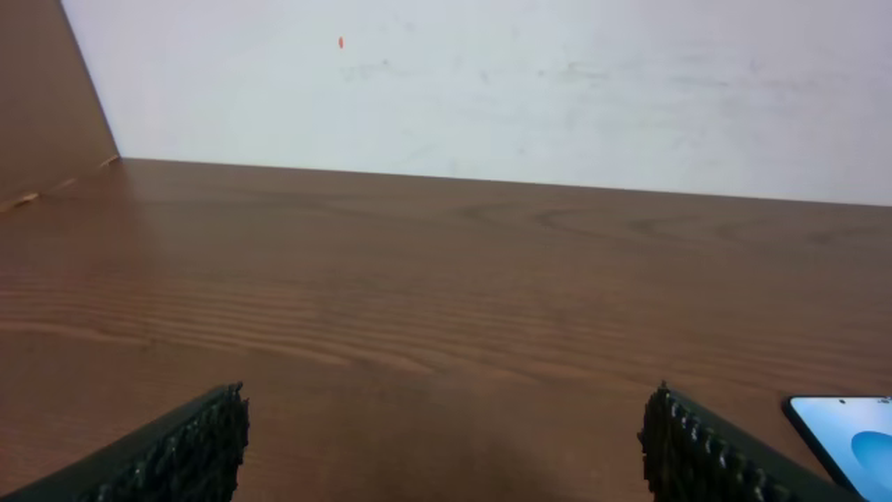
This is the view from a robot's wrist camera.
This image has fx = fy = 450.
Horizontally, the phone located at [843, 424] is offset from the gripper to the right.
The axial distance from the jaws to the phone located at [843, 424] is 13.6 cm.
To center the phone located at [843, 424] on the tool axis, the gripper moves 24.9 cm to the right and 15.0 cm down.
